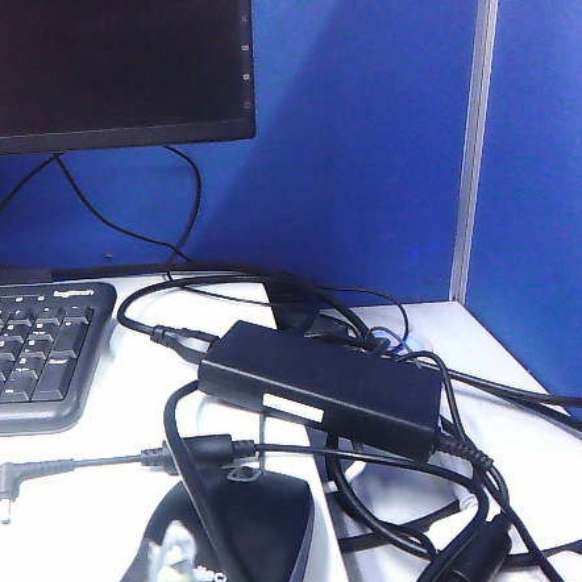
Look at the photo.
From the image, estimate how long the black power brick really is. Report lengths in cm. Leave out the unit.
13
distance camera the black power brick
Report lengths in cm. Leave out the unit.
33
